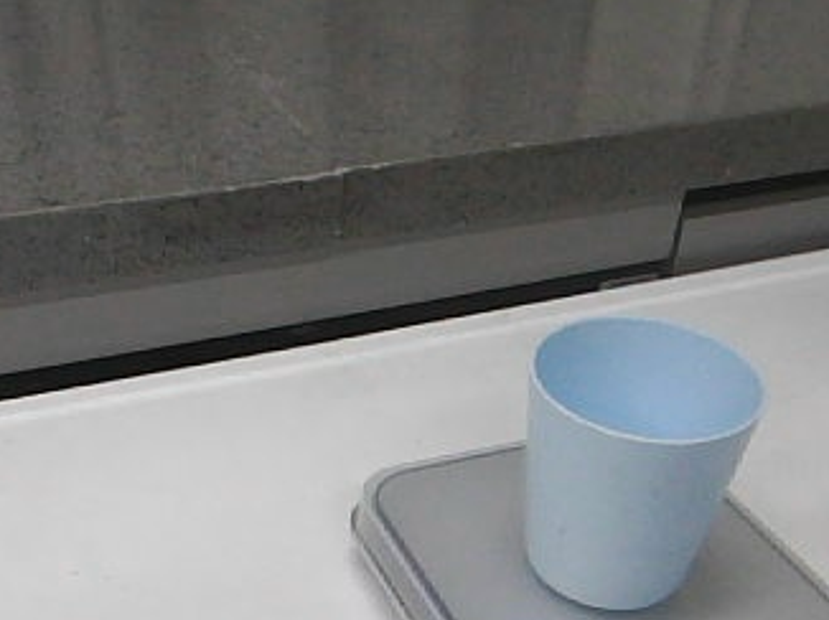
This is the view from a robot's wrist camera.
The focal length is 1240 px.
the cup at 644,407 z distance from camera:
0.44 m
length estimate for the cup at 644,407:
0.10 m
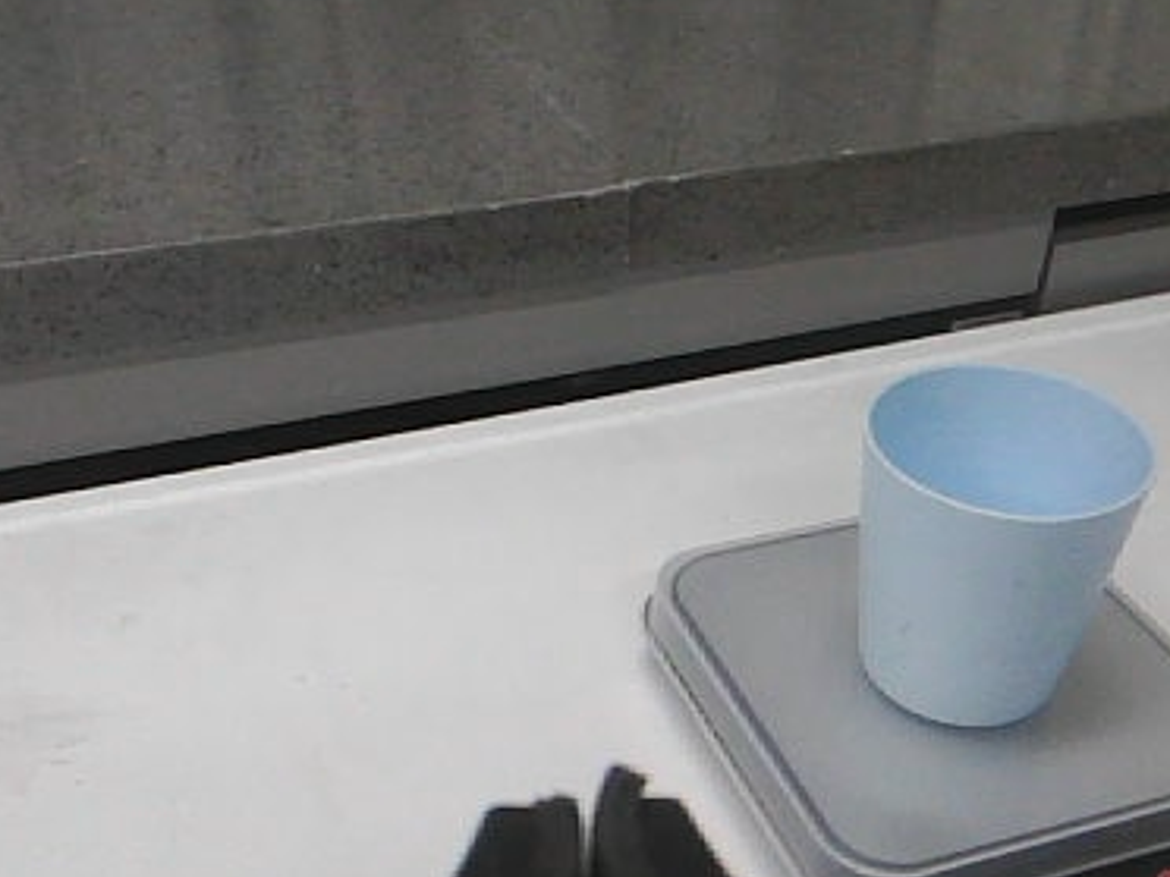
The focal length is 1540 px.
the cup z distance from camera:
0.44 m
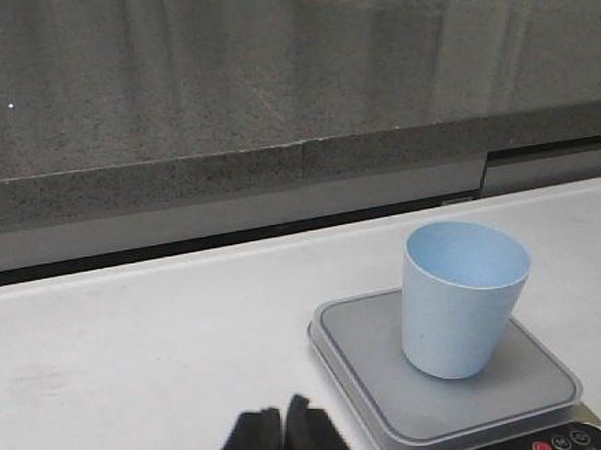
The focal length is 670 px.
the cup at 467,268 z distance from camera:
0.44 m
